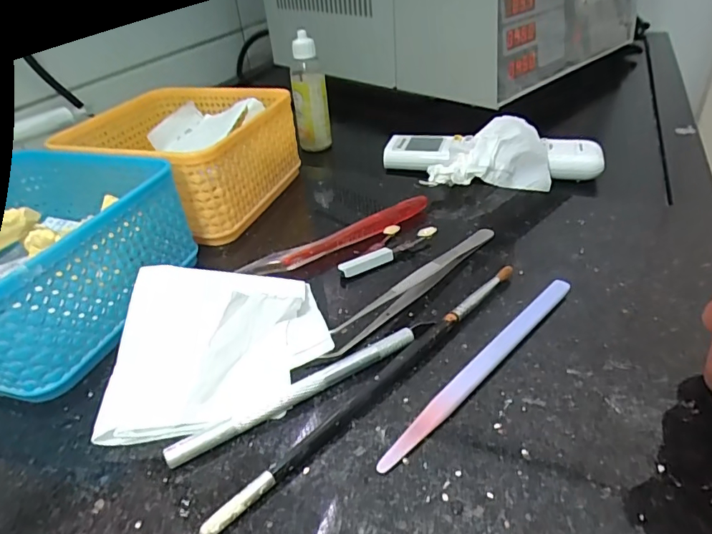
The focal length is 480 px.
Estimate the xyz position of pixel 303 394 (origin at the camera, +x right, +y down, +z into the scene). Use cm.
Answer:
(-2.2, 5.4, 20.5)

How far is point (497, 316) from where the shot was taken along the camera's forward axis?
0.792 ft

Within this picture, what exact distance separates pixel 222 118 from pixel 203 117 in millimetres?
21

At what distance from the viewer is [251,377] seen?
0.218 metres

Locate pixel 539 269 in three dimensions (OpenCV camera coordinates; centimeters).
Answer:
(10.2, 0.1, 26.9)

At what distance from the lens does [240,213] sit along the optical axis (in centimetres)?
31.8

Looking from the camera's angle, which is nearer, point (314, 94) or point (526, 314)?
point (526, 314)

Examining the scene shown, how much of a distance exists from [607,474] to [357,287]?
0.146 meters

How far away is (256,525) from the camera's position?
6.57 inches

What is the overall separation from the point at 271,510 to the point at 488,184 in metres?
0.261

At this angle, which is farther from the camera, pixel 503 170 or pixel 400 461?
pixel 503 170

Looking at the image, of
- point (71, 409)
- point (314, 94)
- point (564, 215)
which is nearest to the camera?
point (71, 409)

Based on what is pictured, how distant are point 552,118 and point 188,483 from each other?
1.801 ft

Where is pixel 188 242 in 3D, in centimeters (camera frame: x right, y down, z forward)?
(-9.9, -1.5, 28.7)

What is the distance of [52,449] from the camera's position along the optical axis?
7.78 inches

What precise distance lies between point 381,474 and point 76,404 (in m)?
0.141

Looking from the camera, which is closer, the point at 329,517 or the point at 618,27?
the point at 329,517

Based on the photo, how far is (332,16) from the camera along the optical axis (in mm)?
534

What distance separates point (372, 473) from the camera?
17.9 centimetres

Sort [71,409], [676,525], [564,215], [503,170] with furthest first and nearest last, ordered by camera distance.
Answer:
[503,170]
[564,215]
[71,409]
[676,525]

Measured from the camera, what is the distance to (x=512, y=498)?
0.167 meters

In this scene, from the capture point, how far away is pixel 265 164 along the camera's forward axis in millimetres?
341

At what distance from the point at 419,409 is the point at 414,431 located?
1.2cm
